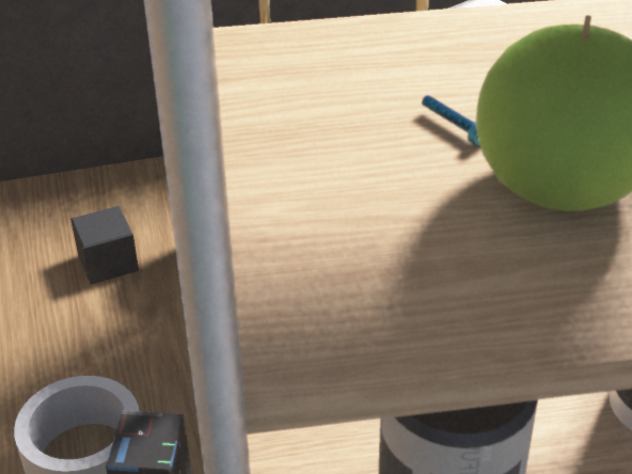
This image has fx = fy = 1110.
- How far from the block located at x=105, y=245 is the bolt located at x=452, y=117?
- About 0.613 m apart.
- is the block located at x=105, y=245 closer than 2 m to the camera
(yes/no)
- yes
- Along the viewing direction, how far away is the bolt located at x=452, y=117?
- The depth is 0.500 m.
- How far back from the lens is the point at x=80, y=425?
- 0.941 m.
